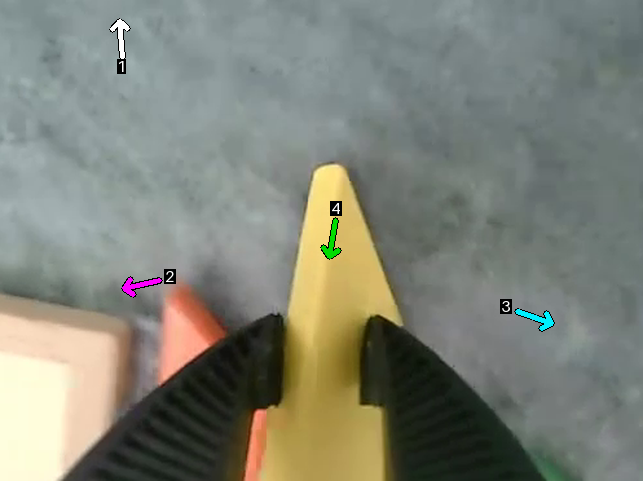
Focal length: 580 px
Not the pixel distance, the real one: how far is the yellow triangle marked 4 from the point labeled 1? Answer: About 6.2 cm
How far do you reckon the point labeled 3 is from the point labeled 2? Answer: About 9.7 cm
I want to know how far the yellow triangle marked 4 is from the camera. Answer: About 11.7 cm
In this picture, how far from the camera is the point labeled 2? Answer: About 13.3 cm
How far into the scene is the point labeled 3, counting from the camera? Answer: About 13.2 cm
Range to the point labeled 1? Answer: About 11.7 cm
